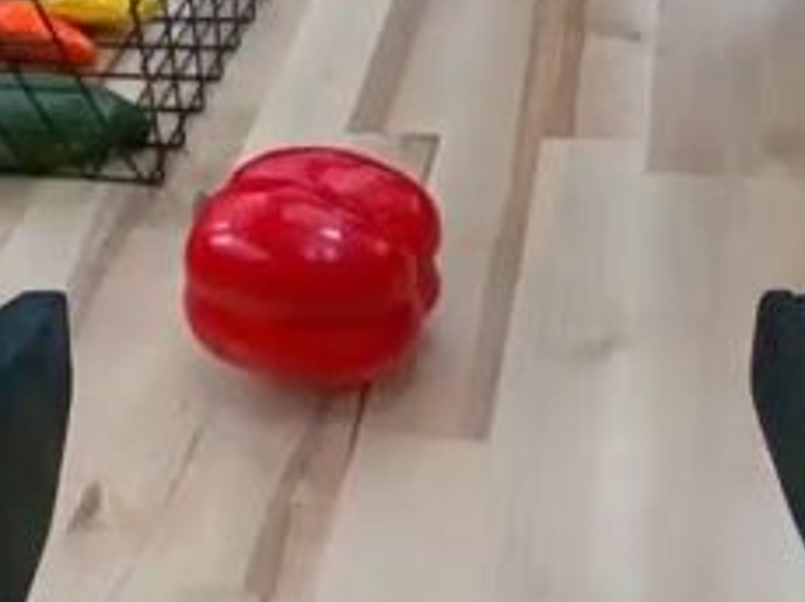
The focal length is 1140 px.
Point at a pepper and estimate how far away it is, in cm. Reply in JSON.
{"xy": [309, 285], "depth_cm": 36.3}
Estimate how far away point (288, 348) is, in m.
0.372
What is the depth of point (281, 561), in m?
0.351
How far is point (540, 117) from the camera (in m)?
0.493
